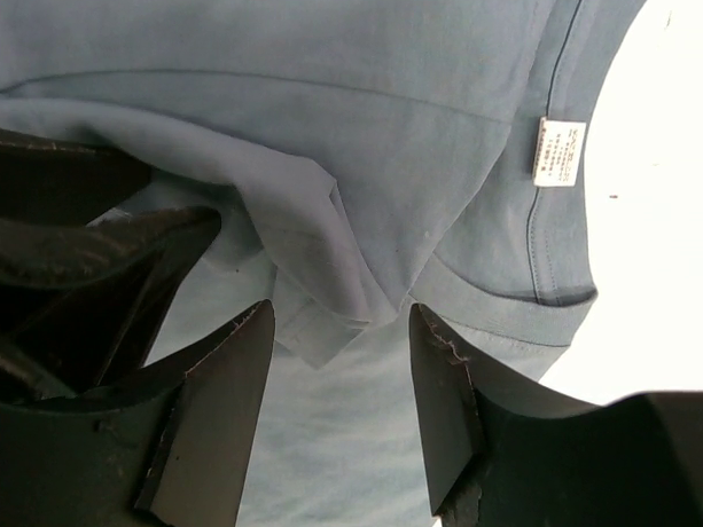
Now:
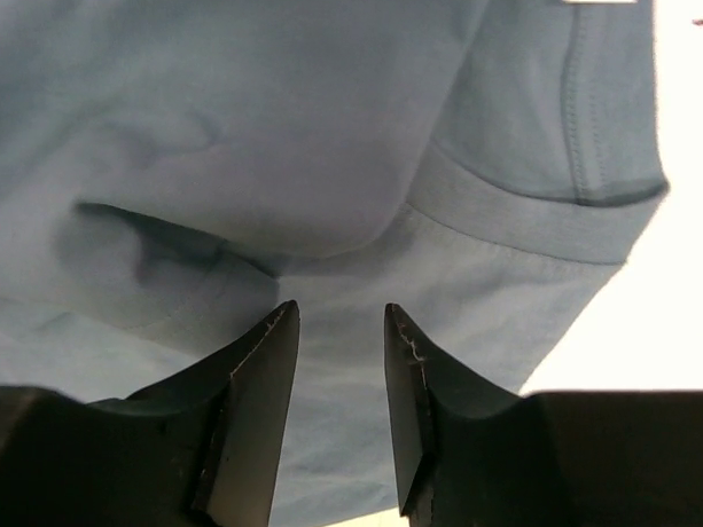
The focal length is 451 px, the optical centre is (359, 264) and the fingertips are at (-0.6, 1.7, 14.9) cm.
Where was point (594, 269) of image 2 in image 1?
[548, 350]
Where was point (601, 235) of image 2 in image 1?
[553, 325]
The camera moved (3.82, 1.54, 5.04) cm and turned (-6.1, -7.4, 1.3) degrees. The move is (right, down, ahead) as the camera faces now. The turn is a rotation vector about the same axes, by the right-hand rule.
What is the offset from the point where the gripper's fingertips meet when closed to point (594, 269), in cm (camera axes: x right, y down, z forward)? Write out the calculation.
Same point in image 1: (548, 350)
Lens distortion: small
Without the rotation = (548, 350) rotated by (6.1, 7.4, -1.3) degrees = (619, 300)
Shift in y = 300 − 269 = 31 px
Pixels from centre = 300 − 264 = 36 px
Depth = (focal length × move down − pixels from centre × move ahead) ÷ shift = (451 × 1.54 − 36 × 5.04) ÷ 31 = (694.54 − 181.44) ÷ 31 = 513.1 ÷ 31 = 16.6 cm
Right of the camera = (x − centre x) × depth ÷ focal length = (594 − 359) × 16.6 ÷ 451 = 8.6 cm
Down from the camera = (y − centre y) × depth ÷ focal length = (269 − 264) × 16.6 ÷ 451 = 0.2 cm
From the fingertips = (right, down, depth) − fingertips = (8.6, 0.2, 16.6) − (-0.6, 1.7, 14.9) = (9.2, -1.5, 1.7) cm
Is that point where the fingertips would close? no
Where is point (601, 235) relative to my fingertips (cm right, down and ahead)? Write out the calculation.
Same point in image 1: (553, 325)
Lens distortion: small
Without the rotation = (553, 325) rotated by (6.1, 7.4, -1.3) degrees = (625, 274)
Shift in y = 274 − 235 = 39 px
Pixels from centre = 274 − 264 = 10 px
Depth = (focal length × move down − pixels from centre × move ahead) ÷ shift = (451 × 1.54 − 10 × 5.04) ÷ 39 = (694.54 − 50.4) ÷ 39 = 644.14 ÷ 39 = 16.5 cm
Right of the camera ≈ 9.0 cm
Down from the camera ≈ -1.1 cm
From the fingertips = (right, down, depth) − fingertips = (9.0, -1.1, 16.5) − (-0.6, 1.7, 14.9) = (9.6, -2.8, 1.6) cm
Is that point where the fingertips would close? no
